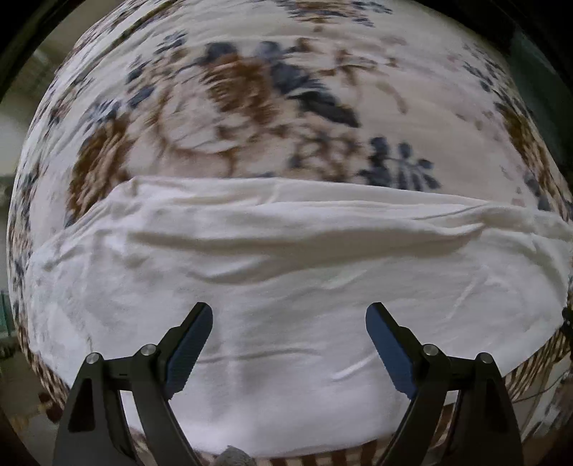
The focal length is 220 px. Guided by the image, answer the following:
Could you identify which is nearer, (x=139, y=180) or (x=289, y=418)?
(x=289, y=418)

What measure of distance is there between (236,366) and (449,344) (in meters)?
0.164

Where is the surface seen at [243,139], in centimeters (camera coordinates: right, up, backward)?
(-3.6, 8.1, -15.9)

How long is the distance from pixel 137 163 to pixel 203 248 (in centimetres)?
11.8

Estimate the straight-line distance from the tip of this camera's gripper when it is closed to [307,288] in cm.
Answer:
1.5

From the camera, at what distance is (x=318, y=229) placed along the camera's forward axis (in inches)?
5.58

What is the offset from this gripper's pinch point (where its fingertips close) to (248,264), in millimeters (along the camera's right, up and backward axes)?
(-27, 20, -12)

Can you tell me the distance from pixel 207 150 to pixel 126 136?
0.120 m

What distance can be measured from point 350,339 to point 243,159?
14.8cm

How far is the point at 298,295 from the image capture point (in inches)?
5.41

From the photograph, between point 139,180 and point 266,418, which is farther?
point 139,180

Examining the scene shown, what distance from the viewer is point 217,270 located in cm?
14.3

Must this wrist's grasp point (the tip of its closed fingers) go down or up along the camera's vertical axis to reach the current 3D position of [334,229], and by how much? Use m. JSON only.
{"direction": "up", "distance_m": 0.043}

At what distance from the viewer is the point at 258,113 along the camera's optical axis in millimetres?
161

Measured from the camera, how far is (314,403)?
122 mm

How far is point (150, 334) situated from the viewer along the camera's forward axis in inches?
5.40

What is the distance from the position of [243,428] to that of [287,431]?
32 mm

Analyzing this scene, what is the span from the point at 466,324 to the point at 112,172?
360 mm

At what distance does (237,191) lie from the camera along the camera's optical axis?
150mm

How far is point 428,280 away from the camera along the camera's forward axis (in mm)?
135

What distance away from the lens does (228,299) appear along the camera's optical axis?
14.0 centimetres

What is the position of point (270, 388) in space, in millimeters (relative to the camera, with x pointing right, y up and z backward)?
(-13, -100, -126)

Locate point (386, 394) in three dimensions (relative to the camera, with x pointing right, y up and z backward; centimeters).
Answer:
(7.1, -11.1, -12.1)

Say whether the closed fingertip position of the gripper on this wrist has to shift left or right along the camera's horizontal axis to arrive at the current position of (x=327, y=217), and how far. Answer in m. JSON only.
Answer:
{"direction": "right", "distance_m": 0.025}
